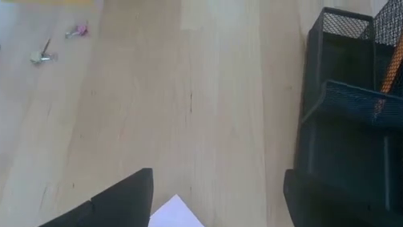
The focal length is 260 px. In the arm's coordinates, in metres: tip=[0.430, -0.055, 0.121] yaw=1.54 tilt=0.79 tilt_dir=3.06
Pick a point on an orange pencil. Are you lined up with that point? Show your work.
Orange pencil: pixel (401, 44)
Spot straight below the gripper: (197, 226)
Offset right in the picture ≈ 0.173 m
Offset up in the picture ≈ 0.143 m
Picture right, in the arm's axes = (cos(yaw), sin(yaw)) = (cos(1.54), sin(1.54)) = (0.031, 1.000)
Picture up, in the arm's axes = (-sin(yaw), cos(yaw)) = (-1.000, 0.031)
Move = offset right × picture right + offset up × picture up = 0.173 × (0.031, 1.000) + 0.143 × (-1.000, 0.031) = (-0.138, 0.177) m
Target = tip + move = (0.430, -0.055) + (-0.138, 0.177) = (0.292, 0.122) m
Length of the move = √((-0.138)² + 0.177²) = 0.224 m
Lined up (within 0.02 m)? 0.224 ≥ 0.02, so no
